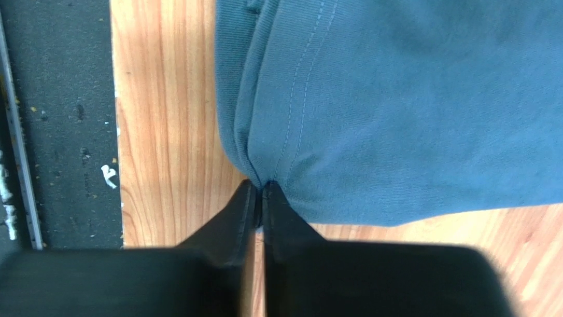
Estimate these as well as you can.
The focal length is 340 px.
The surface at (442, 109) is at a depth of 168mm.
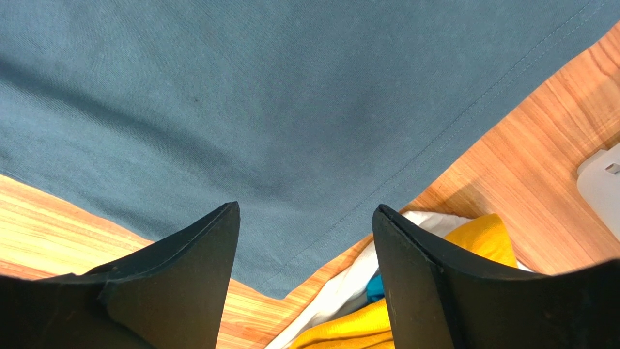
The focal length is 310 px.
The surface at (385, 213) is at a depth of 127mm.
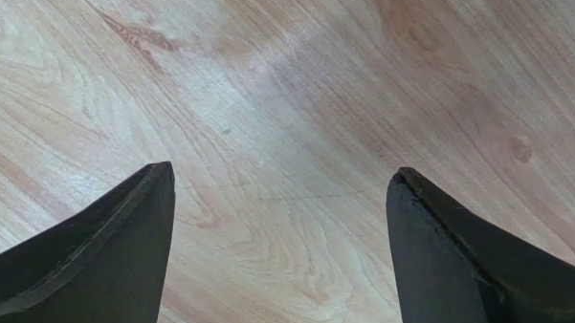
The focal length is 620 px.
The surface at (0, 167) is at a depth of 211mm.
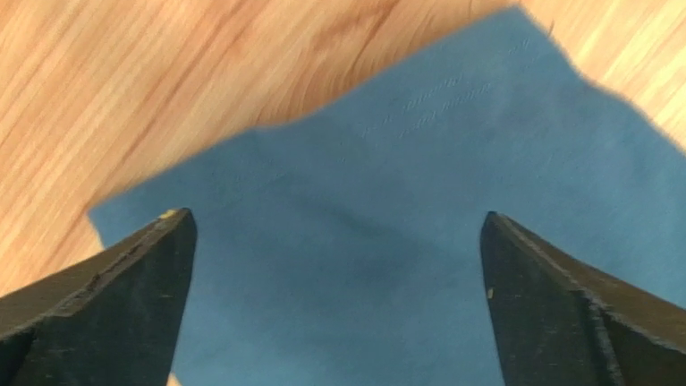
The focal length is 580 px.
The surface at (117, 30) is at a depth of 218mm.
